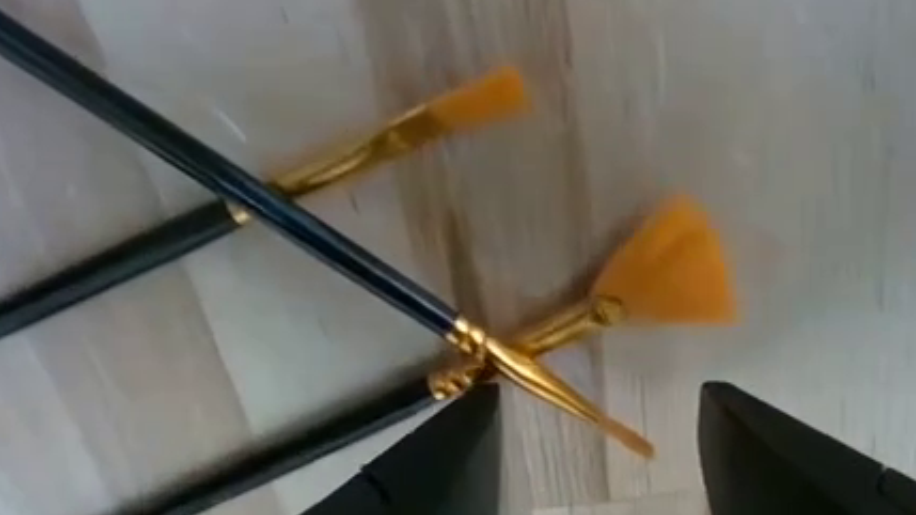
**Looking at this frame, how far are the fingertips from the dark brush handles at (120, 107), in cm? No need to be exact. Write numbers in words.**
eight centimetres

